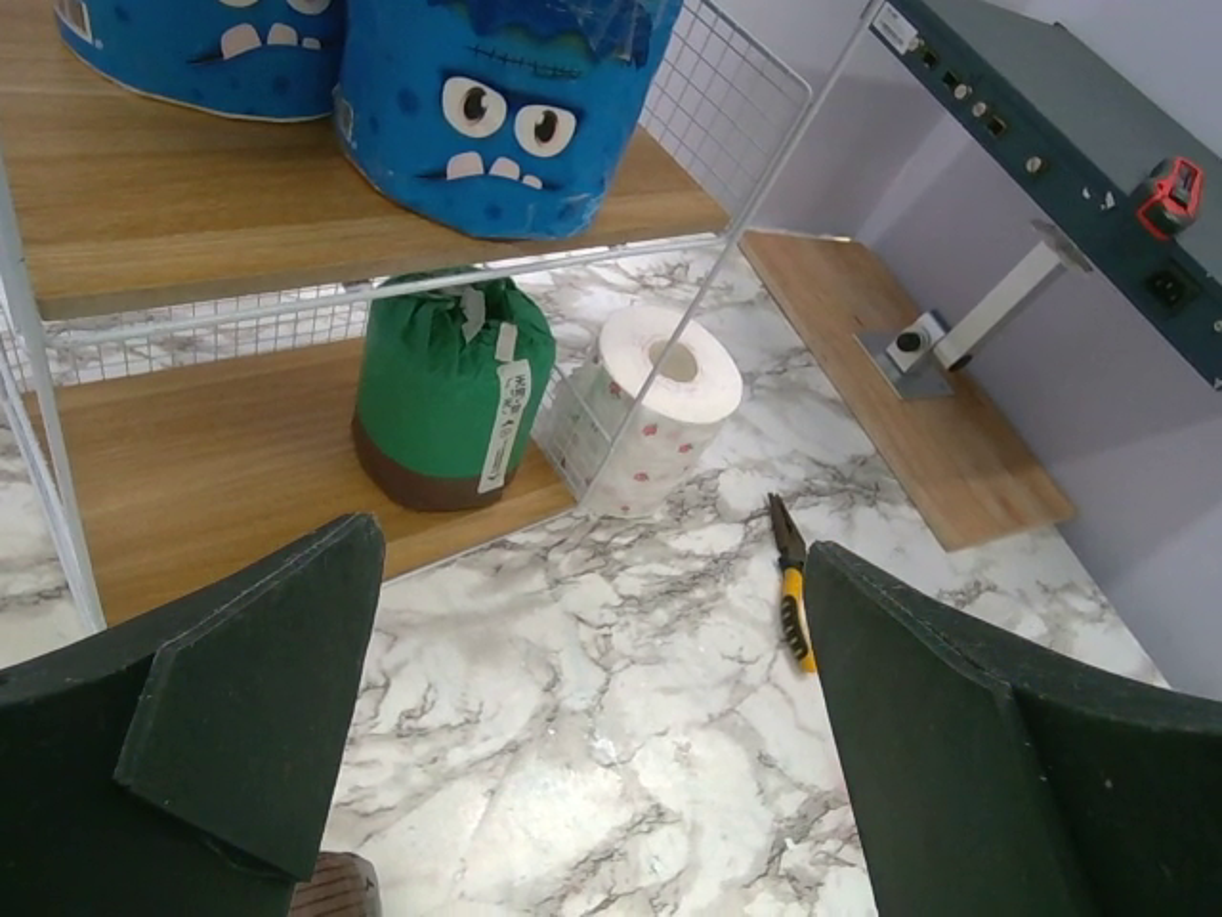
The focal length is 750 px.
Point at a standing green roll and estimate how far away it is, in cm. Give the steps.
Location: (449, 392)
Opposite edges: (360, 378), (539, 405)
Span in the image = √((539 − 360)² + (405 − 378)²) = 181 px
Real span ≈ 10.8 cm
Depth = focal length × real span / span in the image = 750 × 10.8 / 181 = 44.8 cm
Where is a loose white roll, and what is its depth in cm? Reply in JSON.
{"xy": [657, 392], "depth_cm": 49.1}
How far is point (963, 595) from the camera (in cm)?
67.1
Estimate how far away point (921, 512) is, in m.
0.72
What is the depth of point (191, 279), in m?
0.23
